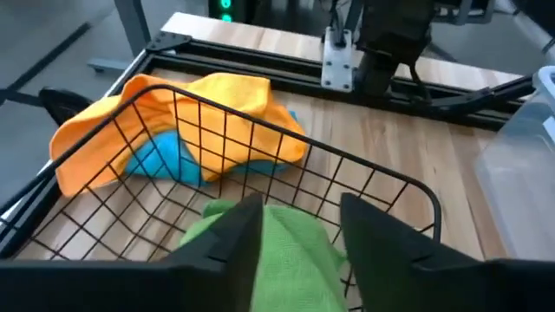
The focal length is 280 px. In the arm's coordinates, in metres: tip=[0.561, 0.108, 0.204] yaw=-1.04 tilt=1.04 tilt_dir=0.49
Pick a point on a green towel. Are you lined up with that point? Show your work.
Green towel: pixel (297, 284)
Where the gripper would land if lowered straight down: (289, 271)
Gap right in the picture ≈ 0.006 m
Gap up in the picture ≈ -0.006 m
Picture right, in the arm's axes = (cos(yaw), sin(yaw)) = (cos(-1.04), sin(-1.04)) = (0.506, -0.862)
Picture up, in the arm's axes = (-sin(yaw), cos(yaw)) = (0.862, 0.506)
Move = gap right * picture right + gap up * picture up = 0.006 * (0.506, -0.862) + (-0.006) * (0.862, 0.506) = (-0.002, -0.008) m
New position = tip + move = (0.561, 0.108) + (-0.002, -0.008) = (0.559, 0.100) m
Distance to move = sqrt((-0.002)^2 + (-0.008)^2) = 0.008 m
Lined up (within 0.02 m)? 0.008 < 0.02, so yes
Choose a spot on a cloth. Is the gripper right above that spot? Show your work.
Cloth: pixel (241, 92)
Where the gripper would land if lowered straight down: (289, 271)
Gap right in the picture ≈ -0.057 m
Gap up in the picture ≈ 0.285 m
Picture right, in the arm's axes = (cos(yaw), sin(yaw)) = (cos(-1.04), sin(-1.04)) = (0.506, -0.862)
Picture up, in the arm's axes = (-sin(yaw), cos(yaw)) = (0.862, 0.506)
Move = gap right * picture right + gap up * picture up = -0.057 * (0.506, -0.862) + 0.285 * (0.862, 0.506) = (0.217, 0.193) m
New position = tip + move = (0.561, 0.108) + (0.217, 0.193) = (0.778, 0.301) m
Distance to move = sqrt(0.217^2 + 0.193^2) = 0.290 m
Lined up (within 0.02 m)? 0.290 >= 0.02, so no
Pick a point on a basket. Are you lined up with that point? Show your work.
Basket: pixel (122, 222)
Where the gripper would land if lowered straight down: (289, 271)
Gap right in the picture ≈ -0.175 m
Gap up in the picture ≈ 0.088 m
Picture right, in the arm's axes = (cos(yaw), sin(yaw)) = (cos(-1.04), sin(-1.04)) = (0.506, -0.862)
Picture up, in the arm's axes = (-sin(yaw), cos(yaw)) = (0.862, 0.506)
Move = gap right * picture right + gap up * picture up = -0.175 * (0.506, -0.862) + 0.088 * (0.862, 0.506) = (-0.013, 0.195) m
New position = tip + move = (0.561, 0.108) + (-0.013, 0.195) = (0.548, 0.303) m
Distance to move = sqrt((-0.013)^2 + 0.195^2) = 0.195 m
Lined up (within 0.02 m)? 0.195 >= 0.02, so no
